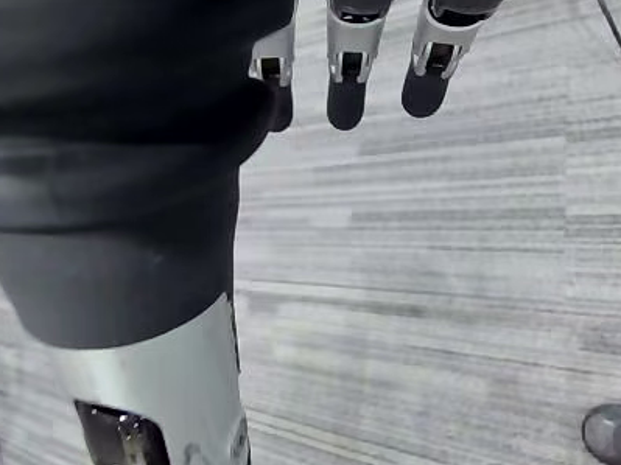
Point [620, 69] — depth? -> approximately 609 mm
By how much does the camera's distance to point [447, 48] exceed its distance to point [58, 58]? -> approximately 101 mm
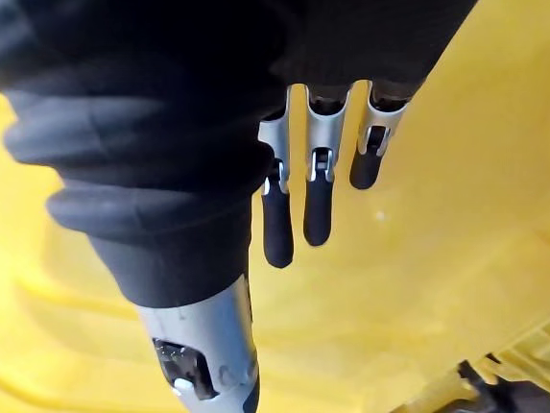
Point [251, 373] — depth? -> approximately 78 mm
By how much does the camera's distance to point [11, 111] exceed its distance to point [244, 255]? -> approximately 49 mm
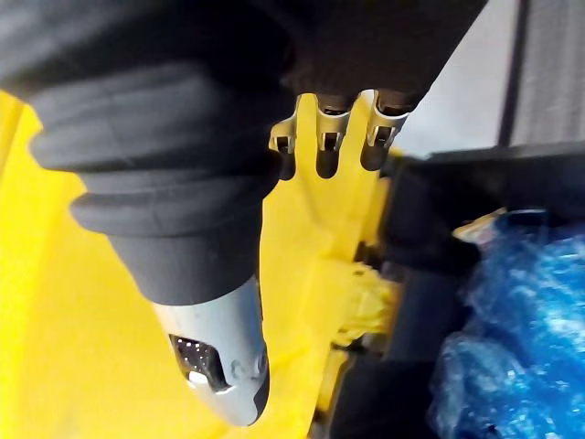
Point [310, 57] — depth? -> approximately 62 mm
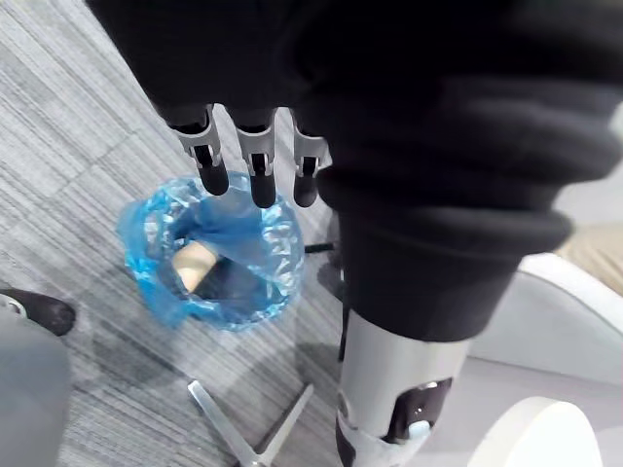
Point [154, 371] — depth? -> approximately 560 mm
